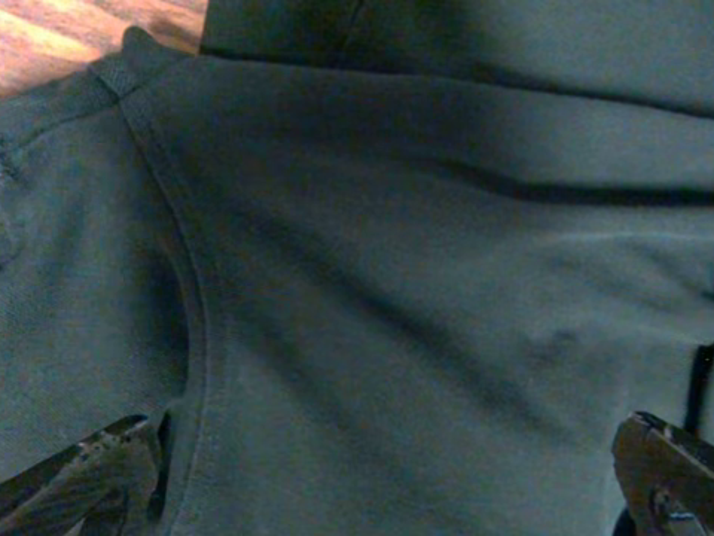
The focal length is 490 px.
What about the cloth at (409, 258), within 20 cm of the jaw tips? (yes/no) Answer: yes
